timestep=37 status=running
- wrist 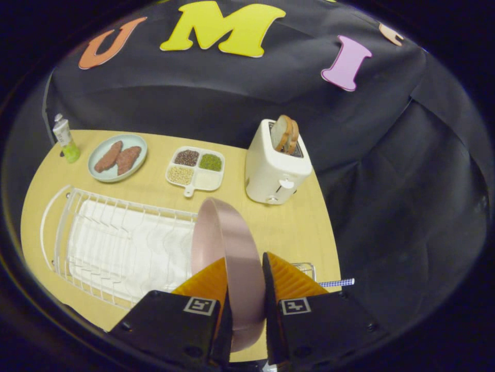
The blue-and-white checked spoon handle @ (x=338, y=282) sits 218 mm from the camera.
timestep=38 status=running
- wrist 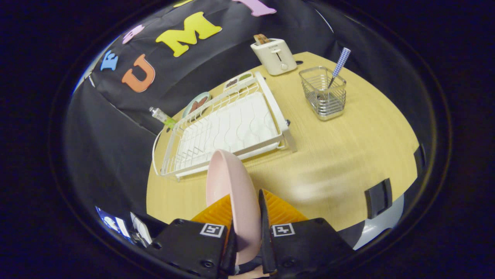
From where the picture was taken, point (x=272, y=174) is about 246 mm away.
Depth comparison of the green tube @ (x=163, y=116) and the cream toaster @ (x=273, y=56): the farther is the green tube.
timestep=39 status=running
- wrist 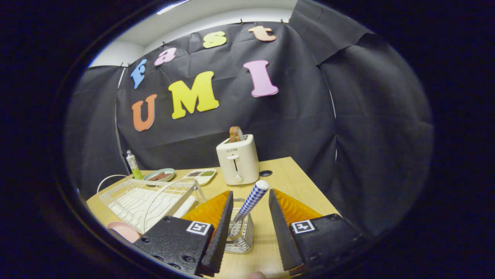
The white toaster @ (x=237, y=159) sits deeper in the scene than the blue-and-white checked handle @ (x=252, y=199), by 273 mm.
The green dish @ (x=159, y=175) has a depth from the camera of 553 mm.
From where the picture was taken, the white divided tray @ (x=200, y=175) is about 543 mm away.
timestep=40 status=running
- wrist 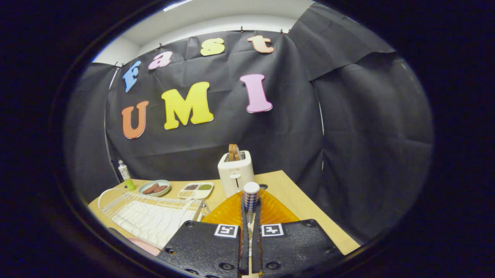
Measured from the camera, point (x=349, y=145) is 526 mm away.
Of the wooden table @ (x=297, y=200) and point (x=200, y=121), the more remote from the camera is point (x=200, y=121).
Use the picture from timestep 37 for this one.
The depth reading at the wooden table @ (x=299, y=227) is 463 mm.
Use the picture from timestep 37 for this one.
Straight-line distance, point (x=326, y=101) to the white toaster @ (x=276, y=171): 452 mm.
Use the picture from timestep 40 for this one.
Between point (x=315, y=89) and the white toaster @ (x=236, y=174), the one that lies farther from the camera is point (x=315, y=89).
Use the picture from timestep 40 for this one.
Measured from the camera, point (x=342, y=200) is 544 mm away.
